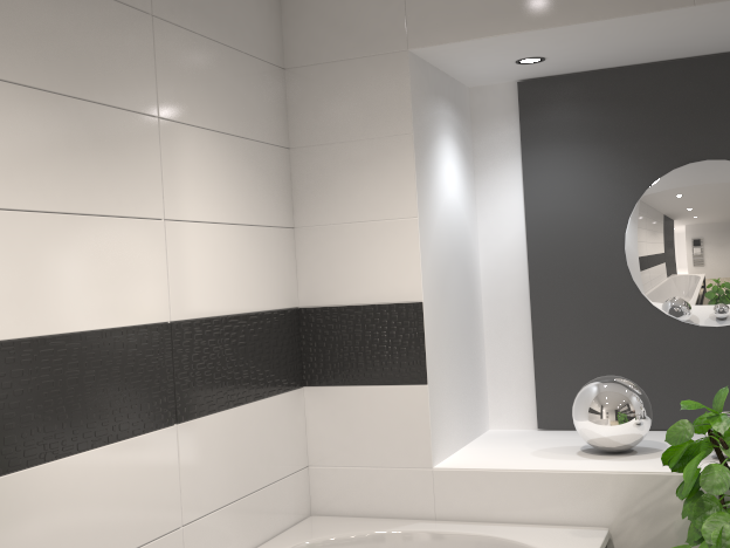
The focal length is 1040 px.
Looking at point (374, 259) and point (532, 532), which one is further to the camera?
point (374, 259)

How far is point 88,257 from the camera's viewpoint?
2.45 meters

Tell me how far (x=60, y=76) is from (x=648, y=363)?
2.57 metres

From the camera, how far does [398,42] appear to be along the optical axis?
351 cm

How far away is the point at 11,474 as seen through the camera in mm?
2134

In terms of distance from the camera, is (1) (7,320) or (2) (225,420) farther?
(2) (225,420)

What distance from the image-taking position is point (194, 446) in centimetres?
288

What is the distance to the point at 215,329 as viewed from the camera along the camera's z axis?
304 cm

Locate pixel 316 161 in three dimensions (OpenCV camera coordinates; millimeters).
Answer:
(-170, -393, 3612)

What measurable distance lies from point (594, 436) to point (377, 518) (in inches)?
30.8

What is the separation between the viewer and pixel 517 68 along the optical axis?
3.96 metres

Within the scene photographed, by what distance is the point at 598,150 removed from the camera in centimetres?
410

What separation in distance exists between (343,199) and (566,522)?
129 cm

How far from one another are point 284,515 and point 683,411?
160 cm

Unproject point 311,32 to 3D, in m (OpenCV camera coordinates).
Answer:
(-0.19, -0.84, 3.61)

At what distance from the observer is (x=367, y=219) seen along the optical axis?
140 inches

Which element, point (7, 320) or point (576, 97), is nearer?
point (7, 320)

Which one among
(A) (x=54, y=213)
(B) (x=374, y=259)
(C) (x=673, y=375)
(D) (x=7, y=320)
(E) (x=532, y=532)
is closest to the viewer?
(D) (x=7, y=320)

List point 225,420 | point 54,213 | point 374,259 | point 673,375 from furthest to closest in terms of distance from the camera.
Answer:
point 673,375 > point 374,259 > point 225,420 > point 54,213

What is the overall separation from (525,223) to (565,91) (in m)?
0.53

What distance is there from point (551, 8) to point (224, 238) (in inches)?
49.7

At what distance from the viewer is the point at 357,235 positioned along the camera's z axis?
3.57m

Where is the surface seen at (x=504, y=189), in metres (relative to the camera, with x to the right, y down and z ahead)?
(0.56, -0.34, 4.25)
